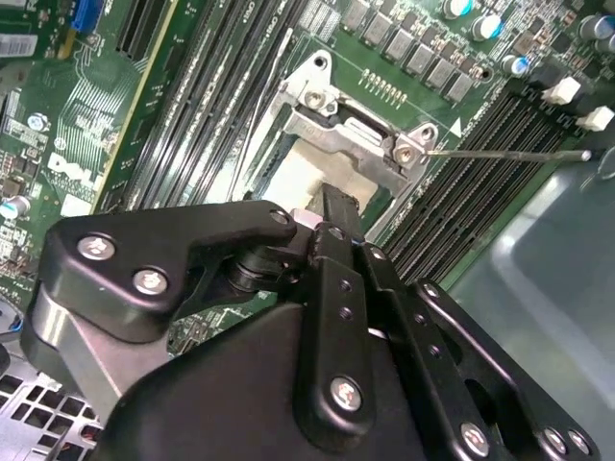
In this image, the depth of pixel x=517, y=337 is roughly 6 inches.
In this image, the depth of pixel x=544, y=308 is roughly 6 inches.
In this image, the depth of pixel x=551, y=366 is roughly 6 inches.
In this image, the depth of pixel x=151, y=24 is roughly 6 inches.
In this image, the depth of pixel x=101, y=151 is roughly 7 inches.
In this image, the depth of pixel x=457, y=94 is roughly 6 inches.
